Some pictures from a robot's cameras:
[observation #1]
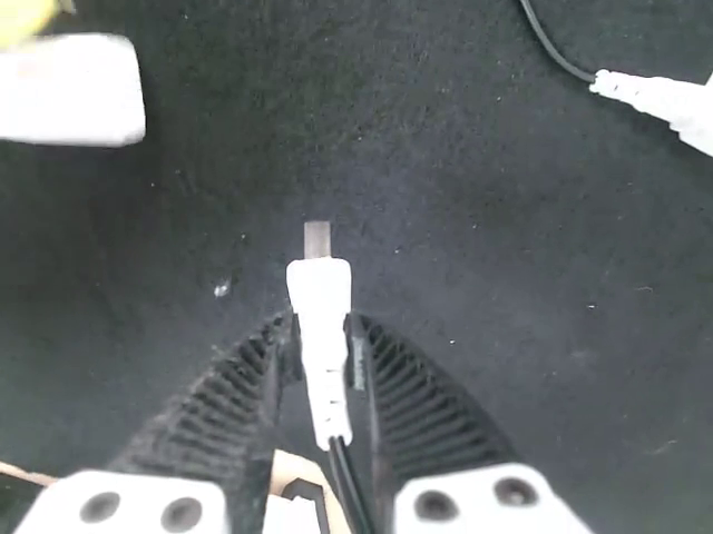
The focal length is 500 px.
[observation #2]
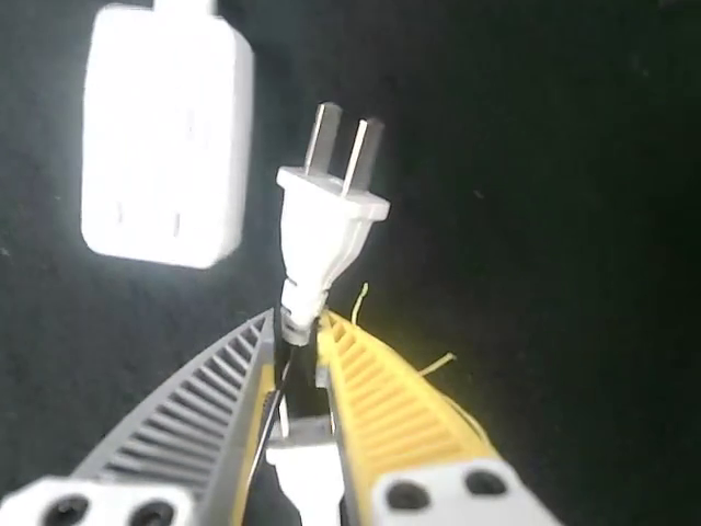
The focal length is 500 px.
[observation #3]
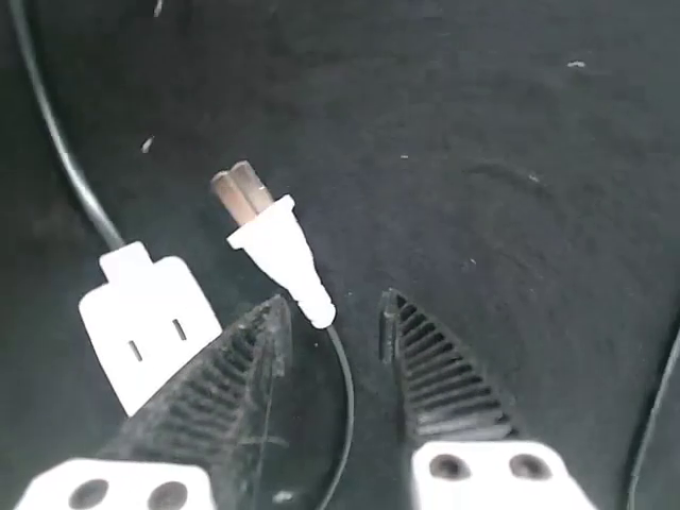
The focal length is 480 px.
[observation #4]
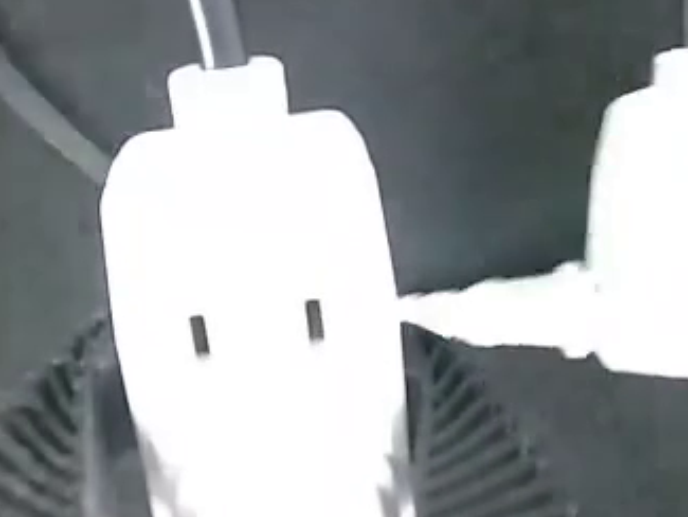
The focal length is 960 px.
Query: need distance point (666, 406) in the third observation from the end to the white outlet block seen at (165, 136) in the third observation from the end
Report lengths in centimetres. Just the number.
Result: 13
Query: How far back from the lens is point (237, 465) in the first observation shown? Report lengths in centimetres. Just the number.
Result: 8
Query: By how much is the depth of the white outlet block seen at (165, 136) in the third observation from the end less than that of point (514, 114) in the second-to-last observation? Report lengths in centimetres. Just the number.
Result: 7
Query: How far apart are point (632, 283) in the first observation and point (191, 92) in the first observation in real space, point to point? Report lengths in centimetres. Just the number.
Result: 18
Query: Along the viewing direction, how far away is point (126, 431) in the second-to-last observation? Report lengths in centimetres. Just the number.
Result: 8
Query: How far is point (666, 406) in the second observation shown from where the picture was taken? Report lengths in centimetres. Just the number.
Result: 12
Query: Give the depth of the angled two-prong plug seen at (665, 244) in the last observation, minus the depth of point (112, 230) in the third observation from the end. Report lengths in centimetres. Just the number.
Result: 7
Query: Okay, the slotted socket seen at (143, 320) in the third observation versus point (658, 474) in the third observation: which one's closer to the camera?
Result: slotted socket seen at (143, 320) in the third observation
